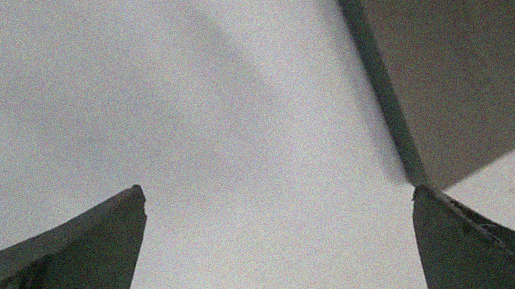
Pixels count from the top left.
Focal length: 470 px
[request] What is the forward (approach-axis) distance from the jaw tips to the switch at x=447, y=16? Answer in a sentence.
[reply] To be level with the switch at x=447, y=16, the gripper must still advance 12.2 cm.
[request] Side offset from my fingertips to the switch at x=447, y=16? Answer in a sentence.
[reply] To line the gripper up with the switch at x=447, y=16, it needs to move 8.8 cm to the right.
